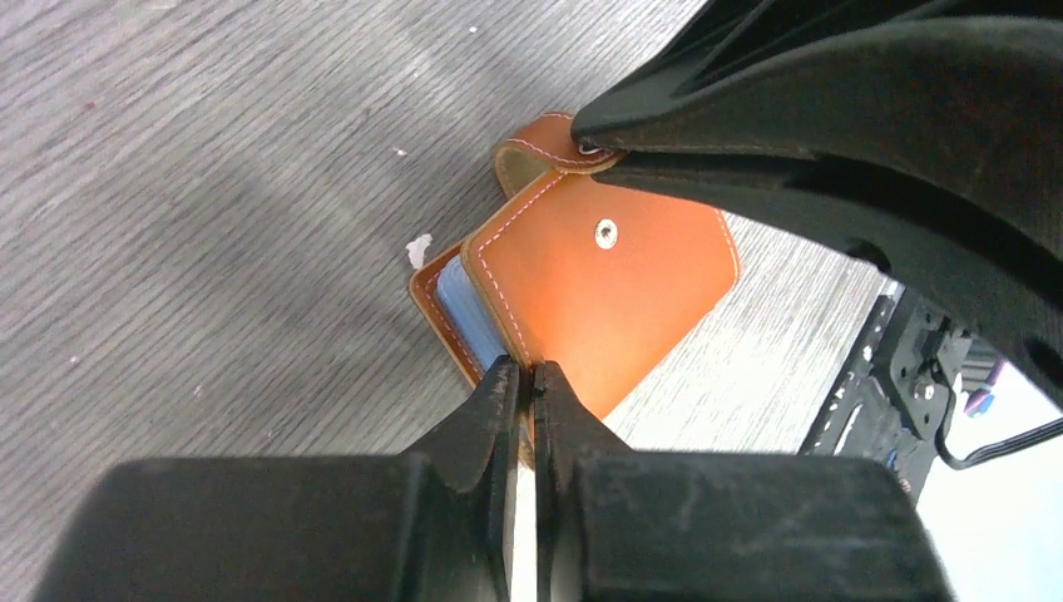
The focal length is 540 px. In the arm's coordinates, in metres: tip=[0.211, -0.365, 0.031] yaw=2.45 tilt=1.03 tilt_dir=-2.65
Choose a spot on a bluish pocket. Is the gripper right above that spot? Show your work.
Bluish pocket: at (460, 305)
Where the gripper would land: (493, 365)
Gap right in the image ~ -0.016 m
Gap up in the image ~ 0.018 m
Image right, in the arm's axes = (cos(yaw), sin(yaw)) = (cos(2.45), sin(2.45)) = (-0.770, 0.638)
Image up, in the arm's axes = (-sin(yaw), cos(yaw)) = (-0.638, -0.770)
Move = gap right * image right + gap up * image up = -0.016 * (-0.770, 0.638) + 0.018 * (-0.638, -0.770) = (0.001, -0.024) m
Target = tip + move = (0.211, -0.365) + (0.001, -0.024) = (0.212, -0.389) m
Distance to move = sqrt(0.001**2 + (-0.024)**2) = 0.024 m
Lined up (within 0.02 m)? 0.024 >= 0.02, so no
